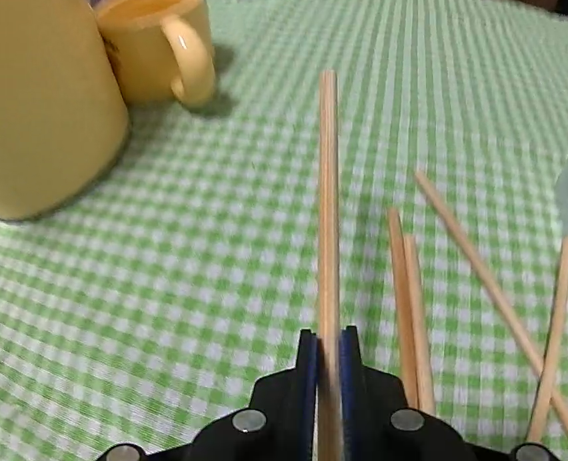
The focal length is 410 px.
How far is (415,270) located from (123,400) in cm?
16.6

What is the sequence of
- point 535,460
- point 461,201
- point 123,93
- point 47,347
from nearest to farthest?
point 535,460 < point 47,347 < point 461,201 < point 123,93

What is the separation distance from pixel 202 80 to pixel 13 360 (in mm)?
220

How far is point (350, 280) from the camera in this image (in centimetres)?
21.5

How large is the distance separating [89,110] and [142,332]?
5.90 inches

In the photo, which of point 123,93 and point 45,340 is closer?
point 45,340

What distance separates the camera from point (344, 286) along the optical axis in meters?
0.213

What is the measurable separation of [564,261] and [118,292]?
0.860 feet

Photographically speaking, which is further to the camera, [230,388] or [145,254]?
[145,254]

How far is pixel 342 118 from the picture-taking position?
29.3 centimetres

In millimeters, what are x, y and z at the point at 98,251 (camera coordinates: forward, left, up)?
(236, 115, -12)

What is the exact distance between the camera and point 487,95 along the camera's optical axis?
0.307 m

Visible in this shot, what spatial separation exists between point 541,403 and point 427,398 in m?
0.060

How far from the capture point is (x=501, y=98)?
1.001 feet

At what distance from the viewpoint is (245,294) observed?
0.214m

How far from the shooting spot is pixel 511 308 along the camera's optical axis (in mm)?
192

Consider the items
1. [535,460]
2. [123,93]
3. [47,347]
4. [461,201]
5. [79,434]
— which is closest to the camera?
[535,460]

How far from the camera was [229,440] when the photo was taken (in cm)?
7.4

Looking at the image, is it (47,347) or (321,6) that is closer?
(47,347)

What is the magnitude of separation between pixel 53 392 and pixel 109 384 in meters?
0.038

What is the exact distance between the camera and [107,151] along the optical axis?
0.272m

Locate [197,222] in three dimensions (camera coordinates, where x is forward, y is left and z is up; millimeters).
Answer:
(244, 52, 5)

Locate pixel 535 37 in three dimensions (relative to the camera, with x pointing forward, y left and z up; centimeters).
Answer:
(38.3, -29.4, 23.6)
